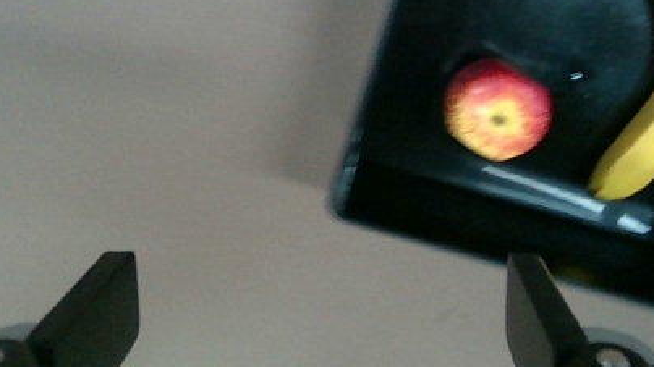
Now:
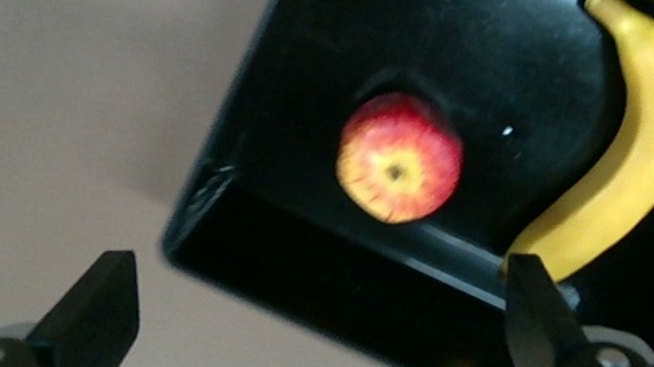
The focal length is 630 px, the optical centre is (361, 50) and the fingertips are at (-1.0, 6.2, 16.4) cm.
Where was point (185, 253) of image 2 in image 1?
[348, 209]
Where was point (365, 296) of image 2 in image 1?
[490, 224]
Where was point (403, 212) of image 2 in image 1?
[511, 150]
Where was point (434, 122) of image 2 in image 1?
[522, 75]
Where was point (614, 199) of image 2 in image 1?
out of view
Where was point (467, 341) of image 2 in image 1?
[576, 248]
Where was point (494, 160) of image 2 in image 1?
[569, 102]
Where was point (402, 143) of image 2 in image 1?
[501, 95]
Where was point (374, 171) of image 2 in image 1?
[483, 121]
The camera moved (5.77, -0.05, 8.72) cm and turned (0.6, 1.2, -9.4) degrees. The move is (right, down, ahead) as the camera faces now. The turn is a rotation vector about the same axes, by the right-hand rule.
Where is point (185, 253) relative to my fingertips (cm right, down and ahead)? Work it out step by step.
Same point in image 1: (348, 209)
Lens distortion: small
Corrected for the turn = (348, 209) rotated by (-0.6, -1.2, 9.4) degrees = (308, 211)
Shift in x = 308 - 185 = 123 px
Pixels from centre = 308 - 361 = -53 px
Depth = (focal length * move right - pixels from centre * move ahead) / shift = (630 * 5.77 - (-53) * 8.72) / 123 = (3635.1 - (-462.16)) / 123 = 4097.26 / 123 = 33.3 cm
Right of the camera = (x - centre x) * depth / focal length = (185 - 361) * 33.3 / 630 = -9.3 cm
Down from the camera = (y - centre y) * depth / focal length = (253 - 50) * 33.3 / 630 = 10.7 cm
Offset = (right, down, depth) - fingertips = (-9.3, 10.7, 33.3) - (-1.0, 6.2, 16.4) = (-8.3, 4.5, 16.9) cm
Would closing now pinch that exact spot? no
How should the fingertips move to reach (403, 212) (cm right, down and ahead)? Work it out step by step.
Same point in image 1: (511, 150)
Lens distortion: small
Corrected for the turn = (511, 150) rotated by (-0.6, -1.2, 9.4) degrees = (479, 178)
Shift in x = 479 - 403 = 76 px
Pixels from centre = 479 - 361 = 118 px
Depth = (focal length * move right - pixels from centre * move ahead) / shift = (630 * 5.77 - 118 * 8.72) / 76 = (3635.1 - 1028.96) / 76 = 2606.14 / 76 = 34.3 cm
Right of the camera = (x - centre x) * depth / focal length = (403 - 361) * 34.3 / 630 = 2.3 cm
Down from the camera = (y - centre y) * depth / focal length = (212 - 50) * 34.3 / 630 = 8.8 cm
Offset = (right, down, depth) - fingertips = (2.3, 8.8, 34.3) - (-1.0, 6.2, 16.4) = (3.3, 2.6, 17.9) cm
Would closing now pinch that exact spot? no
